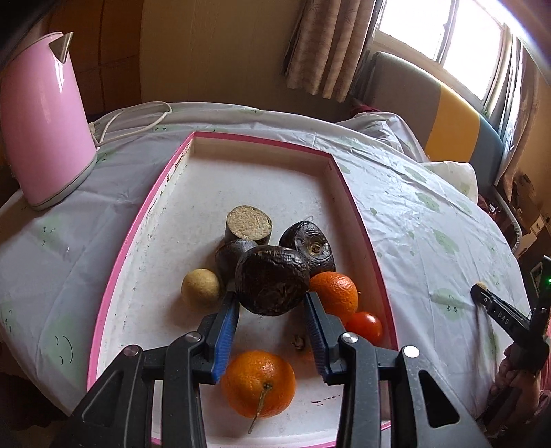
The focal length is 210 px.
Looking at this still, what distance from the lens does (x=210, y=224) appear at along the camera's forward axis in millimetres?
183

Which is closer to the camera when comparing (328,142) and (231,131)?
(231,131)

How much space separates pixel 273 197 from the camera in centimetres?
22.2

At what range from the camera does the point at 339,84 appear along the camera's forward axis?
0.782 meters

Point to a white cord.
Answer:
(134, 130)

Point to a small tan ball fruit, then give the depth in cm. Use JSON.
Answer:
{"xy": [200, 288], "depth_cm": 12.2}

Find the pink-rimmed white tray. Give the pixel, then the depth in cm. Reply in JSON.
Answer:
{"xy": [138, 221], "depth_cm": 13.7}

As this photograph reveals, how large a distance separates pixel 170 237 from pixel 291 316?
0.117 metres

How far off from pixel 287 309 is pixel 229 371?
0.152 feet

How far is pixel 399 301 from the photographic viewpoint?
17.3 centimetres

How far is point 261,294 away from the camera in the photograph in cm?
10.7

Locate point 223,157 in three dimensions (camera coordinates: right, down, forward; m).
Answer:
(-0.060, -0.105, 0.250)

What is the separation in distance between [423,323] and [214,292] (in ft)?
0.649

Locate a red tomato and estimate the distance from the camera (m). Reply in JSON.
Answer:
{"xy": [365, 327], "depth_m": 0.125}

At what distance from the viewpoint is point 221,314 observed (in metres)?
0.093

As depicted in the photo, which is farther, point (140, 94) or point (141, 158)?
point (140, 94)

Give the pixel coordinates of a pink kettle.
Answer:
[41, 121]

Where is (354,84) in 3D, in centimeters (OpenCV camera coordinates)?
(44.9, -83.9, 85.2)

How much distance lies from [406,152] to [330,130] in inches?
20.50

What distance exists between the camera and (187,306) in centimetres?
13.2

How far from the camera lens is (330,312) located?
123mm

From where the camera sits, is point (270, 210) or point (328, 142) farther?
point (328, 142)
